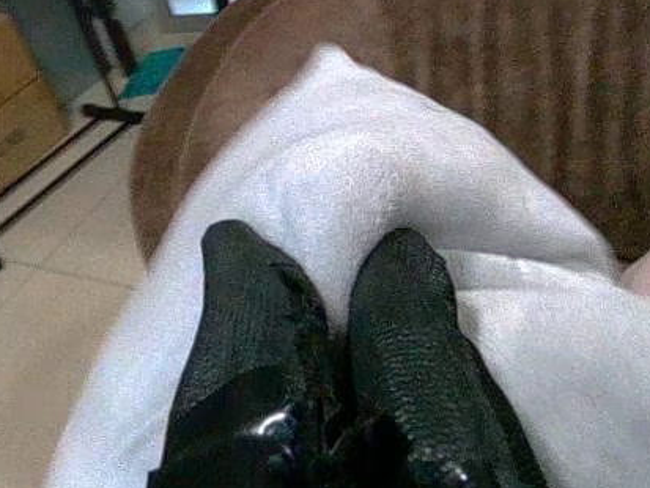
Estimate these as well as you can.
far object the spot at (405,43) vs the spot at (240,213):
spot at (405,43)
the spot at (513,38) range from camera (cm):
64.4
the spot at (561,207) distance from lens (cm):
12.8
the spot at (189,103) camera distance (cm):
64.1
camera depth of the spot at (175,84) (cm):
66.1
